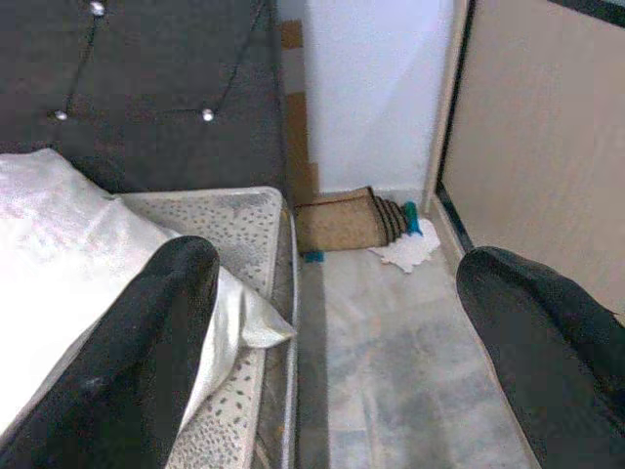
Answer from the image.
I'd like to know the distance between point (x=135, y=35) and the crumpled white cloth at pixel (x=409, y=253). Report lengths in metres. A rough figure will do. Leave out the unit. 0.89
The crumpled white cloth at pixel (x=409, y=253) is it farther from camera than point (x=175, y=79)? yes
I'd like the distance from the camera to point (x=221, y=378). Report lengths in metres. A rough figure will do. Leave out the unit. 0.49
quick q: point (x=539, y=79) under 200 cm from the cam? yes
